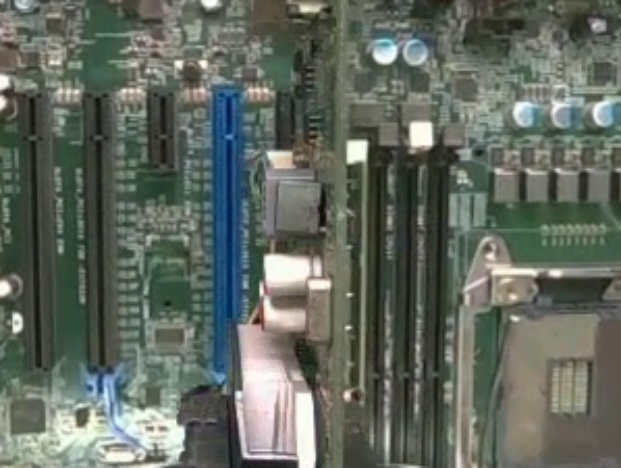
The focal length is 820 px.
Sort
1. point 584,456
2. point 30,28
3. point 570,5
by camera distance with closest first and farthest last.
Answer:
1. point 30,28
2. point 570,5
3. point 584,456

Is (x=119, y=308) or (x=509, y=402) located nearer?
(x=119, y=308)

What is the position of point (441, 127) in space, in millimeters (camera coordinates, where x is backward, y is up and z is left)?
(-255, 33, -40)

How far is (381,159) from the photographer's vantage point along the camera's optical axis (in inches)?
10.14

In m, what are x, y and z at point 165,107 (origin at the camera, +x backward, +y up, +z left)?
(-0.251, 0.040, 0.045)

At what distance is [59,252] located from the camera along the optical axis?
25.9 cm

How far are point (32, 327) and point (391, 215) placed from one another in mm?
122

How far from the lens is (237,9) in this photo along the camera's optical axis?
0.258 metres

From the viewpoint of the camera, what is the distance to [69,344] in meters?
0.264

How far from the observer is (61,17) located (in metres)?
0.249

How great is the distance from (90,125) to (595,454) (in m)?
0.201

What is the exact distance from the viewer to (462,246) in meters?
0.278

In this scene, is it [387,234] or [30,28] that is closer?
[30,28]

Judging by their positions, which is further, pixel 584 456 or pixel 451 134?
pixel 584 456

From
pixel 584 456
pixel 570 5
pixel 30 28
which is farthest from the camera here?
pixel 584 456

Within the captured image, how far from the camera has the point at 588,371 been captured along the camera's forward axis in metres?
0.290

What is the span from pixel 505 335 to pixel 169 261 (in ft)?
0.376

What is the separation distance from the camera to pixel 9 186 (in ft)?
0.834

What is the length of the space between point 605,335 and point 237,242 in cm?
12.8

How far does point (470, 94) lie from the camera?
0.886ft

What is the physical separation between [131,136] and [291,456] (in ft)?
0.535

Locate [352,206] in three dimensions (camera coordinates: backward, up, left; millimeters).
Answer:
(-267, 9, -13)
